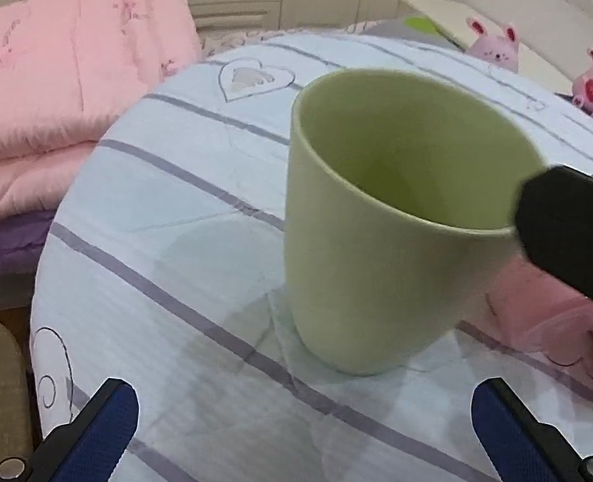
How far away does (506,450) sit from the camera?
80 millimetres

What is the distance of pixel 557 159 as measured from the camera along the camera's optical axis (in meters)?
0.295

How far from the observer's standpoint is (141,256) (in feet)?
0.623

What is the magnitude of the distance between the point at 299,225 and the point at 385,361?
6.7 cm

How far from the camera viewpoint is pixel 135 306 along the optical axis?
0.565ft

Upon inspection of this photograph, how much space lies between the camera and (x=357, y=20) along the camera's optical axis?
1.865 m

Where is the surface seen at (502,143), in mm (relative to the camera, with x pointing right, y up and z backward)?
(70, 34, -123)

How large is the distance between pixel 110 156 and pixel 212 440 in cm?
18.6

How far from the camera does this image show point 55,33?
0.768 m

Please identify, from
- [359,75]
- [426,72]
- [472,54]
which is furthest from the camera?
[472,54]

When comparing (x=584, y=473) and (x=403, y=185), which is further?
(x=403, y=185)

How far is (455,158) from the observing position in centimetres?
14.1

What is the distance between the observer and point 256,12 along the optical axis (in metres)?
1.720

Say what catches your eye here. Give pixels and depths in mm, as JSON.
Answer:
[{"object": "striped light-blue cloth", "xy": [246, 478], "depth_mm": 129}, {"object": "folded pink quilt", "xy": [2, 123], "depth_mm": 530}, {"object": "pale green cup", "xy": [377, 228], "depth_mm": 91}]

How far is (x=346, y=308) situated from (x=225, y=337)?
6.9cm

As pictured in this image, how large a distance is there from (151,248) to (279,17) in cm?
192.0

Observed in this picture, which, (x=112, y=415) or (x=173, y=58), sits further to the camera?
(x=173, y=58)

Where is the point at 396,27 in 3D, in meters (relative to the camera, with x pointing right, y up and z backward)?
(0.327, 0.716, -1.195)
